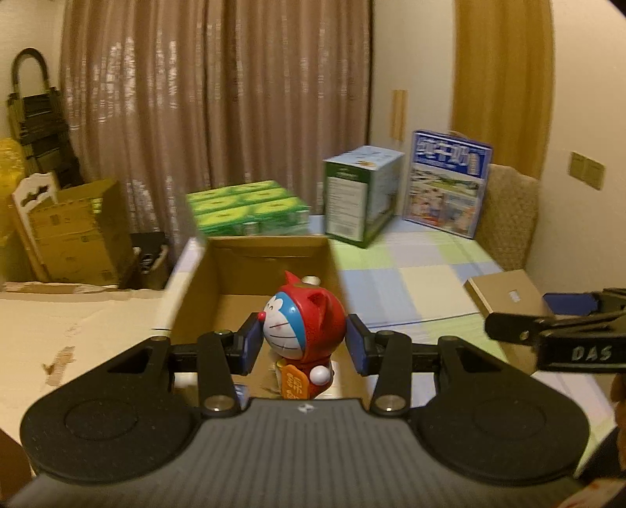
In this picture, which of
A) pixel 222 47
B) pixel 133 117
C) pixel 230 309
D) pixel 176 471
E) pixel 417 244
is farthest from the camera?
pixel 133 117

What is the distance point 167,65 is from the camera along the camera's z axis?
123.6 centimetres

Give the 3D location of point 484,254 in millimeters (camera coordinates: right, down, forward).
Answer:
(495, 20, 704)

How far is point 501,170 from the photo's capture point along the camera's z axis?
807 mm

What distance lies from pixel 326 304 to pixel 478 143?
745 mm

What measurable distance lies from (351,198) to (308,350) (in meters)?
0.583

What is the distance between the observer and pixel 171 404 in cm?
5.5

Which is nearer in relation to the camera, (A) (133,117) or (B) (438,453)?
(B) (438,453)

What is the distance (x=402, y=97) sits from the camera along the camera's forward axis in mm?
1052

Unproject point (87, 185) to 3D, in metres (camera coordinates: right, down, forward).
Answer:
(-0.997, -0.285, 1.036)

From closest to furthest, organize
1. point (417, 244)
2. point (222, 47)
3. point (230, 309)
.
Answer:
1. point (230, 309)
2. point (417, 244)
3. point (222, 47)

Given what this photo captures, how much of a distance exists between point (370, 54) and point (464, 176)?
105.3cm

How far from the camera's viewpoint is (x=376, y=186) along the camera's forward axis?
66.5 centimetres

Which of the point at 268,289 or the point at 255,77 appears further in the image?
the point at 255,77

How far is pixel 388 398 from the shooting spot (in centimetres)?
6.1

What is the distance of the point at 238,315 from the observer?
0.512 m

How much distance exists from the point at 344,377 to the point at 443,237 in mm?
587

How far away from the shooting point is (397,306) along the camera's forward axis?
0.543m

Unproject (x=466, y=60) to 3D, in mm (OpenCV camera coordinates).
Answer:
(495, -577, 659)

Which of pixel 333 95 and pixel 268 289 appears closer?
pixel 268 289

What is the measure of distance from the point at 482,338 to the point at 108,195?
1.305 m

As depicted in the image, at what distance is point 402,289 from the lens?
1.936 feet

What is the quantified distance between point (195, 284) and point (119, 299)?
752mm
